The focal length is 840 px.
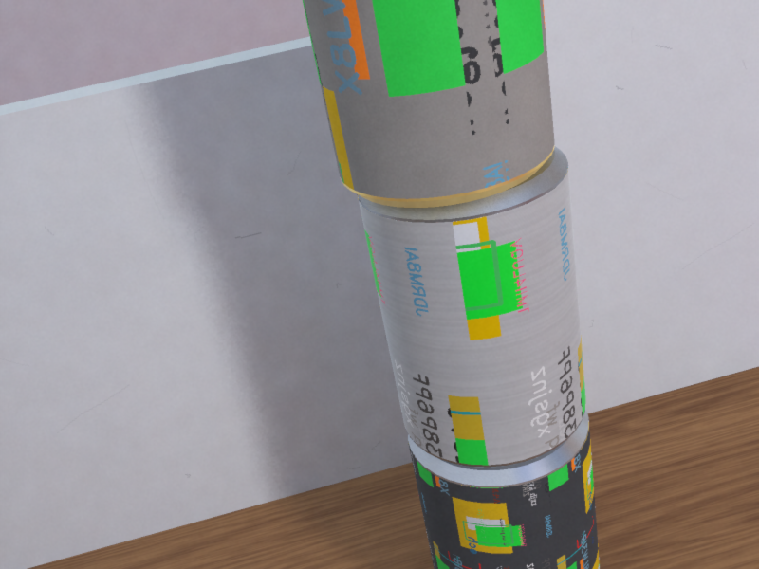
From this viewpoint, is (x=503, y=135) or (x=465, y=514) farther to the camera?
(x=465, y=514)

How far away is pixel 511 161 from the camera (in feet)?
0.846

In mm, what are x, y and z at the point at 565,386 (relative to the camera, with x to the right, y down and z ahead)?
(68, 37, 308)

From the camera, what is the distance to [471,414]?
0.989 ft

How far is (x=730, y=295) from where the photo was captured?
48.7 cm

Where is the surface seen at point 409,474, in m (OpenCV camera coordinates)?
(0.017, 0.110, 0.486)

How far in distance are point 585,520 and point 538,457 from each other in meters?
0.045

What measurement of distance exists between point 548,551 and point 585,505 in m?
0.024

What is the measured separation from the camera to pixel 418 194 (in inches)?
10.19

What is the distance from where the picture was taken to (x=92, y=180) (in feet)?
1.264

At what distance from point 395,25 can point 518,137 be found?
5.2cm

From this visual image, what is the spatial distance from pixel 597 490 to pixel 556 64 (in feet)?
0.729

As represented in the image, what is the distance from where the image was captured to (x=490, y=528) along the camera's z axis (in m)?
0.325

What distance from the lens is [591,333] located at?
47.9 centimetres

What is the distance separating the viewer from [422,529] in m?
0.446

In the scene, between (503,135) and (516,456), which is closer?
(503,135)

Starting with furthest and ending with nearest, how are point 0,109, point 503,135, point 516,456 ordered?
point 0,109 > point 516,456 > point 503,135

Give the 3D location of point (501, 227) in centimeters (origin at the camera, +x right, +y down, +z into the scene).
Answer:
(3.9, -1.8, 26.6)

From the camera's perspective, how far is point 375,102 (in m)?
0.249

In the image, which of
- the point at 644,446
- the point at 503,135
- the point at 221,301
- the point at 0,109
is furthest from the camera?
the point at 644,446

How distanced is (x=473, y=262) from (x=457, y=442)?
0.251 ft

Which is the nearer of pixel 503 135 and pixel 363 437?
pixel 503 135

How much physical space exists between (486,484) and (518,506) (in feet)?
0.053
